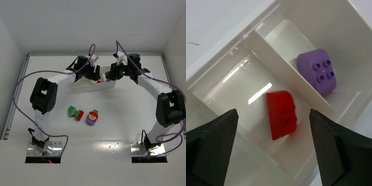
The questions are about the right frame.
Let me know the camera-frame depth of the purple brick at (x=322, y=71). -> 0.210 metres.
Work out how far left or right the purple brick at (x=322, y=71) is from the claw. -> Right: 0.062 metres.
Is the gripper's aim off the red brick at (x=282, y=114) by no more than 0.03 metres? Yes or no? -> No.
